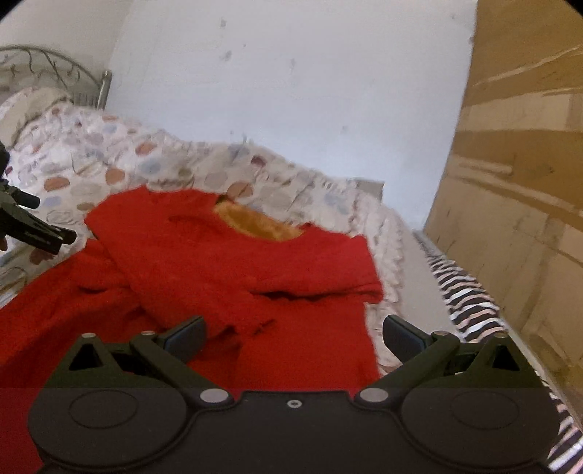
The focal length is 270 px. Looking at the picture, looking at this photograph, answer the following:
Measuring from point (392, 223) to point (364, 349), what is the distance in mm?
491

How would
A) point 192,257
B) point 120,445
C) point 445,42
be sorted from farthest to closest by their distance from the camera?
point 445,42
point 192,257
point 120,445

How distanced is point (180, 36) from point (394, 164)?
5.143 ft

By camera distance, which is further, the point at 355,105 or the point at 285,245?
the point at 355,105

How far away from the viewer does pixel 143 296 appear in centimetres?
22.1

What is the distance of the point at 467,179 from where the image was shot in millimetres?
1061

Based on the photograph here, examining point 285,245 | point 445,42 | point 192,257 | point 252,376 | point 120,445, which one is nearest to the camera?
point 120,445

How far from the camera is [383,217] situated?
2.167ft

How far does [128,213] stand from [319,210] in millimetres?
397

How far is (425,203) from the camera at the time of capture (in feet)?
4.665

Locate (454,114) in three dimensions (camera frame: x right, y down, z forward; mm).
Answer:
(905, -776, 1213)

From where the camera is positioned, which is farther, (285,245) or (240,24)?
(240,24)

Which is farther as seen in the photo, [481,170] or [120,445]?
[481,170]

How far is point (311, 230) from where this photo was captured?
481 mm

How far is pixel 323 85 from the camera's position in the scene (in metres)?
1.278

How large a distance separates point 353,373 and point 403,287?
0.859 feet

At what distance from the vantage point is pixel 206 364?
0.183 m

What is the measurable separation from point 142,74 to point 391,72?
1.568m

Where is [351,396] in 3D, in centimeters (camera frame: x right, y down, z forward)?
(1.3, 3.3, 5.6)

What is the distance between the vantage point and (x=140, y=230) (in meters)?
0.326

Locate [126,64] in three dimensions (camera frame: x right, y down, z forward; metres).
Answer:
(-1.179, -1.309, 1.298)

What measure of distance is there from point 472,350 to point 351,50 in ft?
5.275

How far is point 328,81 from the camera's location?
4.158ft
